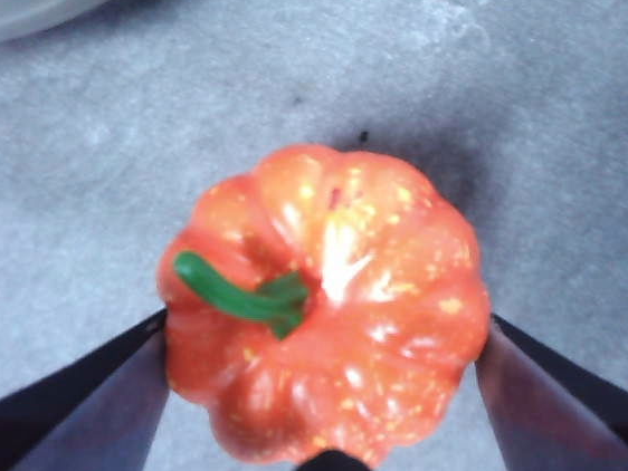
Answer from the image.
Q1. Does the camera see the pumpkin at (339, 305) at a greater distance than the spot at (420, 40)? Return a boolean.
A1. false

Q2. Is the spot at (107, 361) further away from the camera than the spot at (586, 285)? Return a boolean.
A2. false

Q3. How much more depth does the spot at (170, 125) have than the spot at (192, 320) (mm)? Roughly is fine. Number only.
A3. 63

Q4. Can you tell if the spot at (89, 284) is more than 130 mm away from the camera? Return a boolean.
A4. true

